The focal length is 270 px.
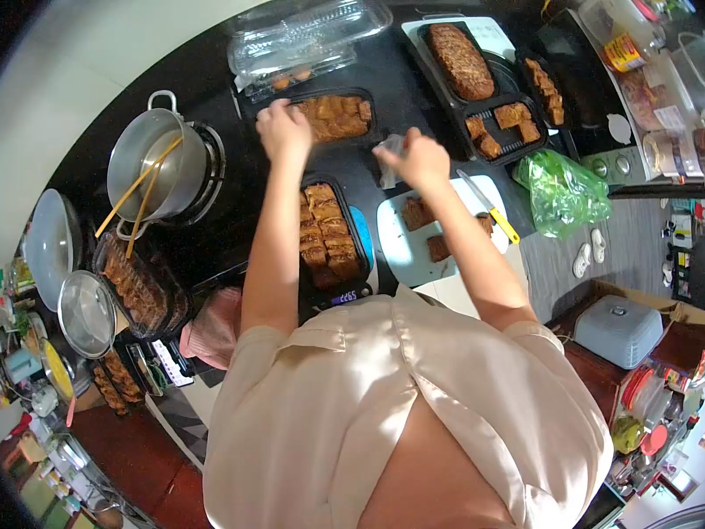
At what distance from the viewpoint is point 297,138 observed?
1.200 feet

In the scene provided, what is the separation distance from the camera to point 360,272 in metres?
0.491

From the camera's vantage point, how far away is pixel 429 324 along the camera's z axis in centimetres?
27.8

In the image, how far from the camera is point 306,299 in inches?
21.82

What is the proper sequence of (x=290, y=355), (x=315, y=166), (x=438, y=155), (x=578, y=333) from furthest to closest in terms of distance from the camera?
1. (x=578, y=333)
2. (x=315, y=166)
3. (x=438, y=155)
4. (x=290, y=355)

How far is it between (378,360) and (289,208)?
239 mm

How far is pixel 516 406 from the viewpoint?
6.69 inches

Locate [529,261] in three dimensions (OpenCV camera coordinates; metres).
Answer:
(1.045, -0.024, 1.364)

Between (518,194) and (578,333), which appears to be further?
(578,333)

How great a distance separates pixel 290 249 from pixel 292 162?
126mm

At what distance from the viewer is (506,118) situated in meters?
0.425

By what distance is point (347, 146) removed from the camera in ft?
1.625

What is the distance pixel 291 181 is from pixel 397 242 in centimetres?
25.6

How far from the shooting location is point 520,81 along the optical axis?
429 millimetres

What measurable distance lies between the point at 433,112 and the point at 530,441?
0.595 m

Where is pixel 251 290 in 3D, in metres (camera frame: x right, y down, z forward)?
(-0.139, 0.034, 0.352)

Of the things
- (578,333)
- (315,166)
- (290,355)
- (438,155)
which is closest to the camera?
(290,355)

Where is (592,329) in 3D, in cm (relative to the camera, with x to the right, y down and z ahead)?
(123.7, 33.1, 96.2)

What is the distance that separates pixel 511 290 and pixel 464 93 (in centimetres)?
37.5

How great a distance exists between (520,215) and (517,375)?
48.6 cm

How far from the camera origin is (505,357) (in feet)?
0.687

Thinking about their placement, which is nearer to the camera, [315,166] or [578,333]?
[315,166]

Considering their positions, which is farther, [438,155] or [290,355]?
[438,155]
